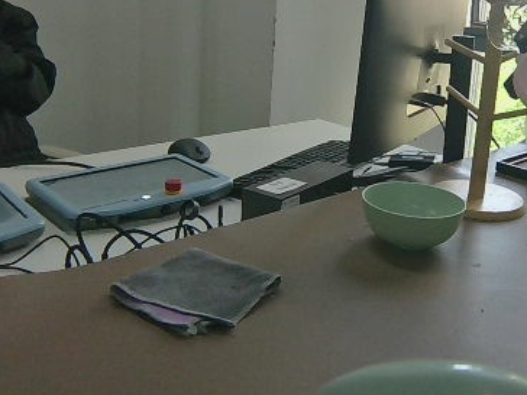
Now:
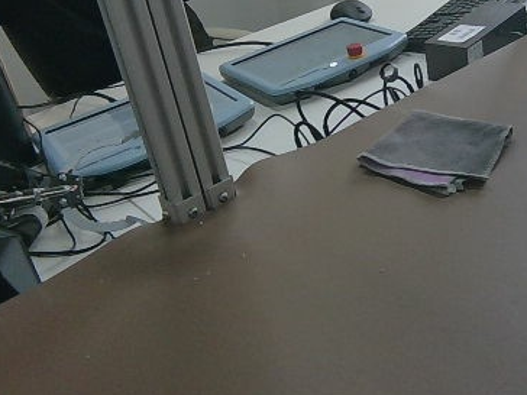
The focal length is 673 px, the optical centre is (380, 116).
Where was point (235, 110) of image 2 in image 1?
[19, 228]
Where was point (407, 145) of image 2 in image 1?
[167, 280]
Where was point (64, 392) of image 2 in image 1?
out of view
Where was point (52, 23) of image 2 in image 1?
out of view
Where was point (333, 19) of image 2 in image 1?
[168, 154]
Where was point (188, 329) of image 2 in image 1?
out of view
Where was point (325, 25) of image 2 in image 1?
[155, 158]
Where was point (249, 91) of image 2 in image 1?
[48, 211]
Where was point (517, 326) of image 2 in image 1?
out of view
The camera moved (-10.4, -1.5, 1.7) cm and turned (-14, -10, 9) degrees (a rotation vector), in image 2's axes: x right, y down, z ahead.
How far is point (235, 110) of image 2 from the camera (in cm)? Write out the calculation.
In image 1: (19, 228)
Lens distortion: small
Corrected for the turn = (19, 228) rotated by (14, 10, -9) degrees = (171, 102)
Shift in x = 171 - 235 = -64 px
Pixels from centre = 171 - 380 = -209 px
Depth = (focal length * move right - pixels from centre * move ahead) / shift = (673 * (-10.4) - (-209) * 1.7) / (-64) = (-6999.2 - (-355.3)) / (-64) = -6643.9 / (-64) = 103.8 cm
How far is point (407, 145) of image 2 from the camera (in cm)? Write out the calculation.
In image 1: (167, 280)
Lens distortion: small
Corrected for the turn = (167, 280) rotated by (14, 10, -9) degrees = (309, 130)
Shift in x = 309 - 407 = -98 px
Pixels from centre = 309 - 380 = -71 px
Depth = (focal length * move right - pixels from centre * move ahead) / shift = (673 * (-10.4) - (-71) * 1.7) / (-98) = (-6999.2 - (-120.7)) / (-98) = -6878.5 / (-98) = 70.2 cm
